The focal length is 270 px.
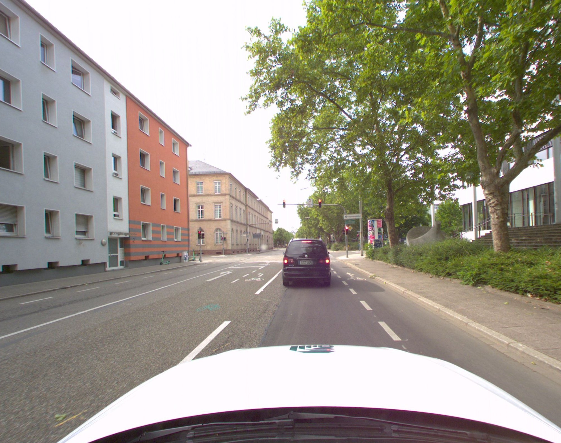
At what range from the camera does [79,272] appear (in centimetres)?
1592

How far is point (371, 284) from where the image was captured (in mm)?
9528

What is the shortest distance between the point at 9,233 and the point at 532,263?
62.9 ft

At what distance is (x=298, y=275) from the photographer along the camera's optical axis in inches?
359

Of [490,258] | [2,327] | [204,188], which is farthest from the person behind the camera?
[204,188]

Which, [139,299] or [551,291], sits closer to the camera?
[551,291]

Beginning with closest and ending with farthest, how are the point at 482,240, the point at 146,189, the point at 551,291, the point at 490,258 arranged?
the point at 551,291
the point at 490,258
the point at 482,240
the point at 146,189

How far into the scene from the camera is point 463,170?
25.9ft

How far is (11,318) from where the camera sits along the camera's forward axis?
6.78 m

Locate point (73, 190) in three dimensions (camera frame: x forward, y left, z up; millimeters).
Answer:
(15801, 10911, 1558)

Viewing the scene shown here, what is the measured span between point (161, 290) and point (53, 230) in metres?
8.87

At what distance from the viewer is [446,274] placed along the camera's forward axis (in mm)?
8838

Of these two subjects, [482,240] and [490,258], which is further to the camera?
[482,240]

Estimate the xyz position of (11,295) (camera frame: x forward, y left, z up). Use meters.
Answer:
(10.35, 9.36, -2.60)

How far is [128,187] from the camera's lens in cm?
2032

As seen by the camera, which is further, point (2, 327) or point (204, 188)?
point (204, 188)

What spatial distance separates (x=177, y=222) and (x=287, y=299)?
73.0 feet

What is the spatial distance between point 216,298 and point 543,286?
7.77 m

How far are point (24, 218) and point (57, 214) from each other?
1.66m

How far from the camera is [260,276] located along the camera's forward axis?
12.8 meters

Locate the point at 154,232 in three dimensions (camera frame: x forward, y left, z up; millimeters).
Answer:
(23119, 10118, -988)

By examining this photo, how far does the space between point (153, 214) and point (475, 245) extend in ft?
73.3

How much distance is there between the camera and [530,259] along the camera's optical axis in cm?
622
